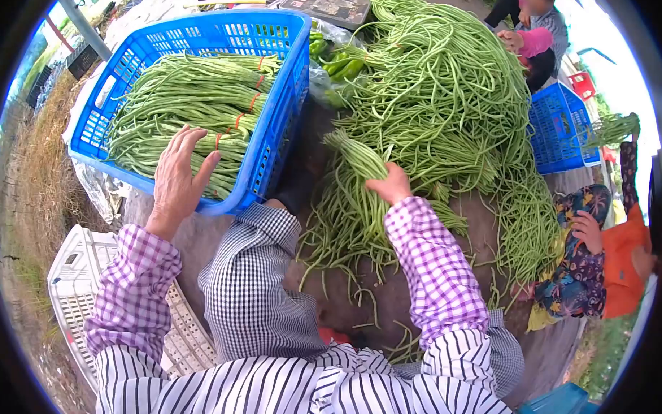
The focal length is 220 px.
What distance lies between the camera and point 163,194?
230 mm

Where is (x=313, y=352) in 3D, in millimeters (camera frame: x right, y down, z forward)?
(-30, 249, 319)

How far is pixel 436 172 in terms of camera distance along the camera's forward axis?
580 millimetres

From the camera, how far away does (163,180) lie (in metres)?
0.229

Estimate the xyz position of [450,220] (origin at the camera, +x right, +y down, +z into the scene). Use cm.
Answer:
(36.0, 4.1, 60.2)

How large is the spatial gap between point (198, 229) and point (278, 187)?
0.986 feet

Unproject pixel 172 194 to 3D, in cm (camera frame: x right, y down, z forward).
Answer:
(-20.2, -1.6, 23.0)

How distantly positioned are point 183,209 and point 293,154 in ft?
1.130

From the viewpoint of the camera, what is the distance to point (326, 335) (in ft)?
1.779

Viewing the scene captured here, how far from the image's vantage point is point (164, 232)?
230 mm

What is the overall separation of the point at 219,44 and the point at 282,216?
48.5 centimetres

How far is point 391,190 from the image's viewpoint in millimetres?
405

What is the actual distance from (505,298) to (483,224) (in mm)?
468

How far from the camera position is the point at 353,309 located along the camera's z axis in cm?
60.0

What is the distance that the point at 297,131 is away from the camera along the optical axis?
54.0 cm

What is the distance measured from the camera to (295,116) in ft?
1.636
